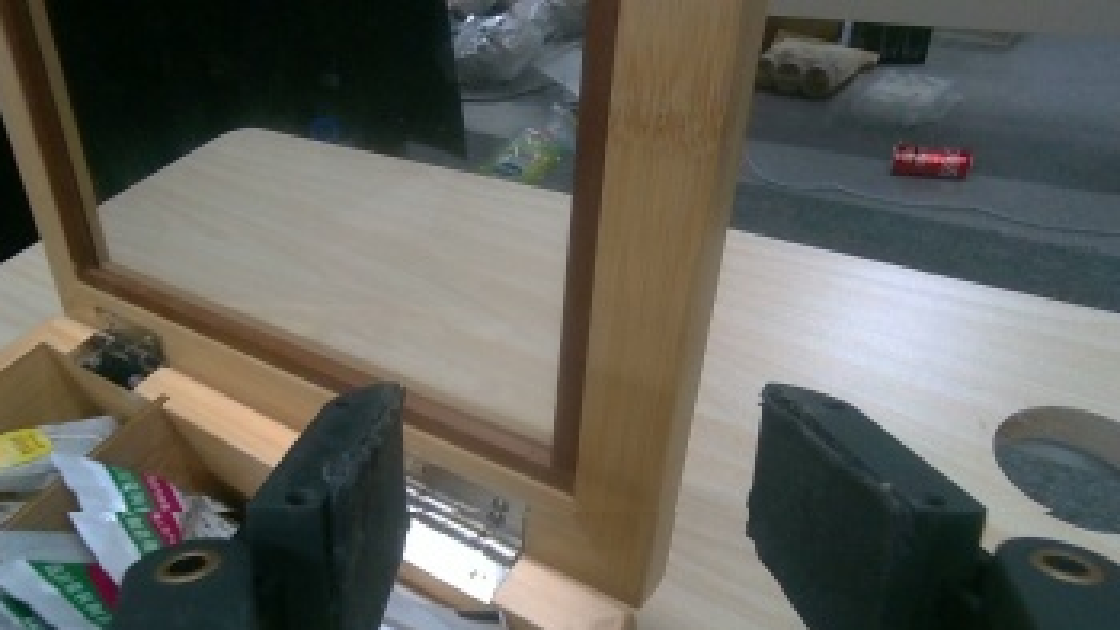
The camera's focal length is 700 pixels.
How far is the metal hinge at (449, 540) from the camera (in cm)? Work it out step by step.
Actual size ≈ 2.2 cm
Edge pixels: (435, 574), (473, 483)
Size in the image = √((473 - 435)² + (574 - 483)²) = 99 px
Distance from the camera = focal length × actual size / size in the image = 700 × 2.2 / 99 = 15.6 cm
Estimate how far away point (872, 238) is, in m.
1.321
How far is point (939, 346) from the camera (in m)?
0.275
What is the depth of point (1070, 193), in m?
1.337
